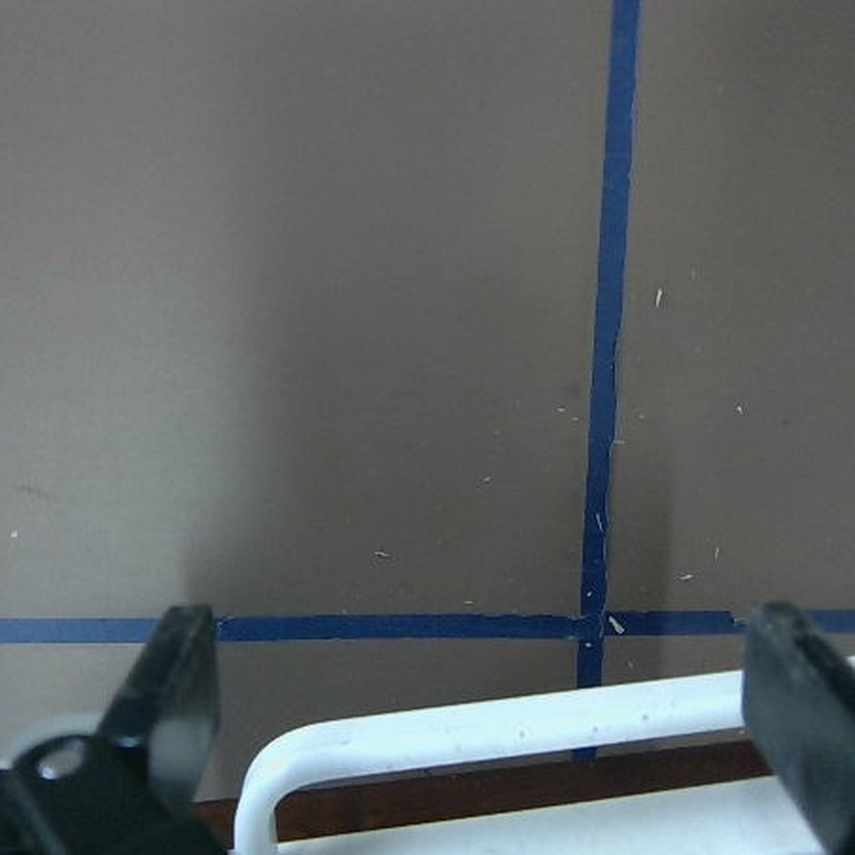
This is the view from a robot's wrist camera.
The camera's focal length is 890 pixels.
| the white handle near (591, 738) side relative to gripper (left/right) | Right. |
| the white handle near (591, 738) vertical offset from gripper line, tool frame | Down: 3.7 cm. |
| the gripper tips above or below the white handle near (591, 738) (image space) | Above. |
